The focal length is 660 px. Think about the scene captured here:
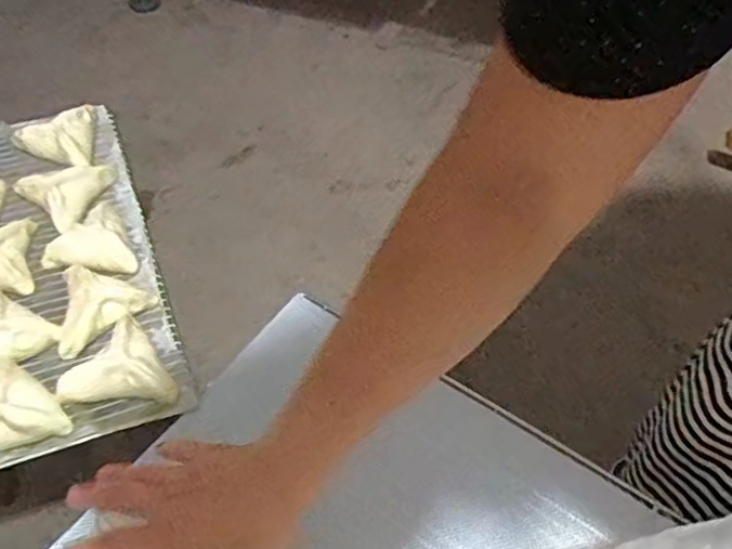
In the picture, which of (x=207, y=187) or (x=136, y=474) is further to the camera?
(x=207, y=187)

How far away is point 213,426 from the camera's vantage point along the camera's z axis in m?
0.643

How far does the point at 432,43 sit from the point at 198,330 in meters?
0.982

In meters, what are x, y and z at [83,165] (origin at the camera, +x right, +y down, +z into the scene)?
(-0.352, -0.136, 0.815)

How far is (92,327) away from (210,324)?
16.43 inches

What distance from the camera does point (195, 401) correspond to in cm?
64.8

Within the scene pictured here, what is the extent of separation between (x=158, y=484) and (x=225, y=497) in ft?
0.181

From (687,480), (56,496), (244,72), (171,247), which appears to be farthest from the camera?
(244,72)

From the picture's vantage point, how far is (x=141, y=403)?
636 mm

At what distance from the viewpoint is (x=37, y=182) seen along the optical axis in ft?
2.596

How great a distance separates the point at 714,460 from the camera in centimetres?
61.7

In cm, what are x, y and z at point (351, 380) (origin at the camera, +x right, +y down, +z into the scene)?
(-0.8, 5.8, 36.0)

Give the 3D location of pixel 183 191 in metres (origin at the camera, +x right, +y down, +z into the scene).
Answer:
(-0.359, -0.164, 1.286)

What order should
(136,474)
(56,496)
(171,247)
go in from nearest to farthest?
(136,474) → (56,496) → (171,247)

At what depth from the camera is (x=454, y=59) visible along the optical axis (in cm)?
159.5

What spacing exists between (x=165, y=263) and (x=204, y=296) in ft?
0.322

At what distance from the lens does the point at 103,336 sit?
2.271 ft

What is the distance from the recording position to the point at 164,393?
632 mm

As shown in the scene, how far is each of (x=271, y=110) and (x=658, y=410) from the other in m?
1.022

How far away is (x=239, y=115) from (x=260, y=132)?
0.070 m

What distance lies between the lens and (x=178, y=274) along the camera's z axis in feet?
3.770

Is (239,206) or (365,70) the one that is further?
(365,70)

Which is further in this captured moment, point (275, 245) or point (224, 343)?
point (275, 245)
